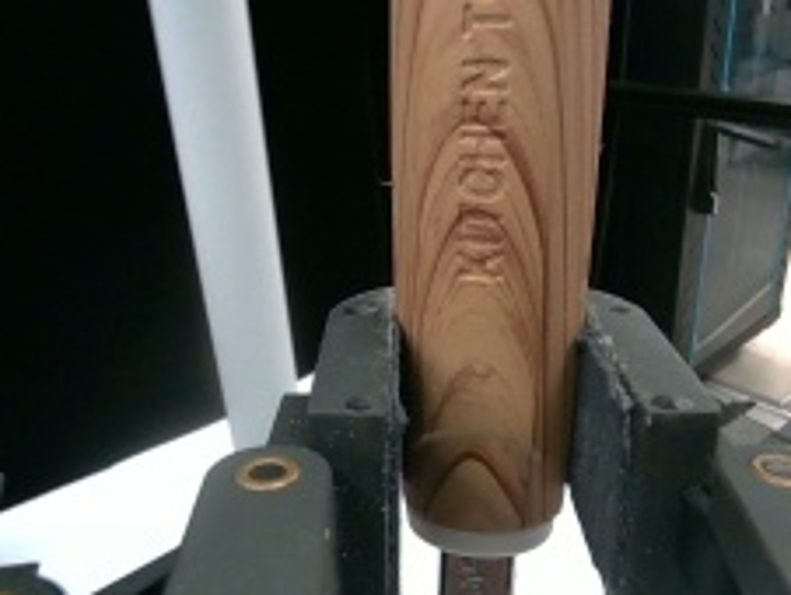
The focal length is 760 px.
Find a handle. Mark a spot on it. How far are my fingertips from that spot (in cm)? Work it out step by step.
Where the fingertips would meet: at (496, 376), depth: about 11.2 cm
Handle: at (502, 211), depth: about 8.4 cm
Forward = object depth - fingertip depth = 8.4 - 11.2 = -2.8 cm
Right of the fingertips: about -0.2 cm
Down from the fingertips: about -2.0 cm
Distance = sqrt(forward^2 + right^2 + down^2) = sqrt((-2.8)^2 + (-0.2)^2 + (-2.0)^2) = 3.4 cm
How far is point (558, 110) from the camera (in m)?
0.083
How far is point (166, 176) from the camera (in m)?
1.205
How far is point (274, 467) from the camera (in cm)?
7.2
